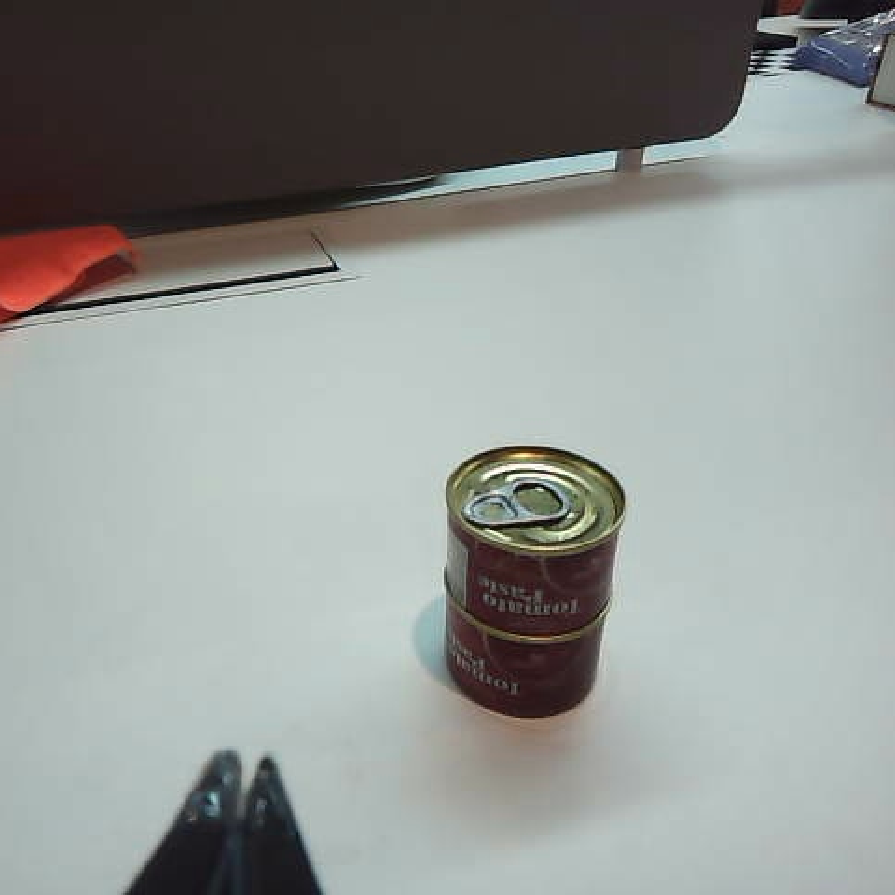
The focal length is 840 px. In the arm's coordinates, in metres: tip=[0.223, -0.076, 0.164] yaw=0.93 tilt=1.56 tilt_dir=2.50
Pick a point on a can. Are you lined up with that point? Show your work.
Can: pixel (537, 513)
Spot straight below the gripper: below the picture
Gap right in the picture ~ 0.066 m
Gap up in the picture ~ 0.149 m
Picture right, in the arm's axes = (cos(yaw), sin(yaw)) = (cos(0.93), sin(0.93)) = (0.598, 0.802)
Picture up, in the arm's axes = (-sin(yaw), cos(yaw)) = (-0.802, 0.598)
Move = gap right * picture right + gap up * picture up = 0.066 * (0.598, 0.802) + 0.149 * (-0.802, 0.598) = (-0.080, 0.142) m
New position = tip + move = (0.223, -0.076) + (-0.080, 0.142) = (0.143, 0.066) m
Distance to move = sqrt((-0.080)**2 + 0.142**2) = 0.163 m
Lined up (within 0.02 m)? 0.163 >= 0.02, so no
